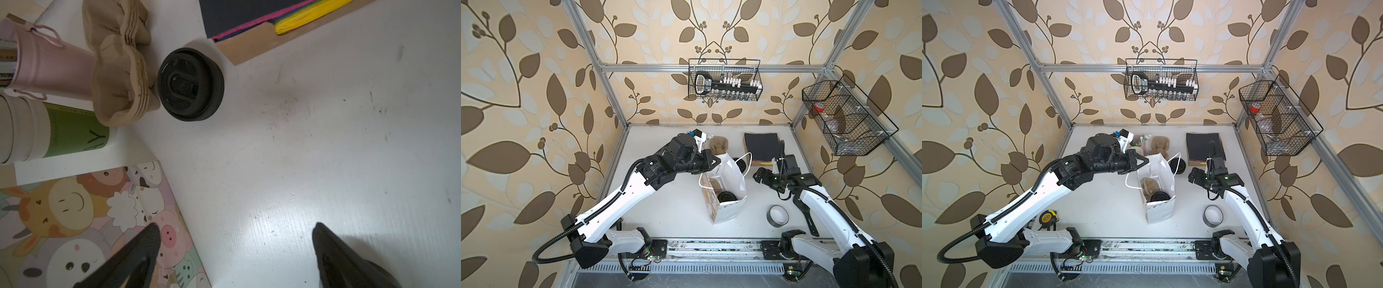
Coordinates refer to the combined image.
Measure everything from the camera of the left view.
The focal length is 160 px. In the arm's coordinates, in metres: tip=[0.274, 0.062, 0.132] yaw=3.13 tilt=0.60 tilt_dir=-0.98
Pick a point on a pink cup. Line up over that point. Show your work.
Pink cup: pixel (50, 64)
Where the gripper would land: (268, 183)
Offset right in the image ~ -0.313 m
Offset up in the image ~ 0.159 m
Image right, in the arm's axes = (cos(yaw), sin(yaw)) = (cos(3.13), sin(3.13)) = (-1.000, 0.012)
Image up, in the arm's axes = (-sin(yaw), cos(yaw)) = (-0.012, -1.000)
Move = offset right * image right + offset up * image up = -0.313 * (-1.000, 0.012) + 0.159 * (-0.012, -1.000) = (0.311, -0.163) m
Target = tip + move = (0.274, 0.062) + (0.311, -0.163) = (0.585, -0.101) m
Distance to move = sqrt(0.311**2 + (-0.163)**2) = 0.351 m
Lined up to begin with (within 0.02 m)? 0.351 >= 0.02, so no
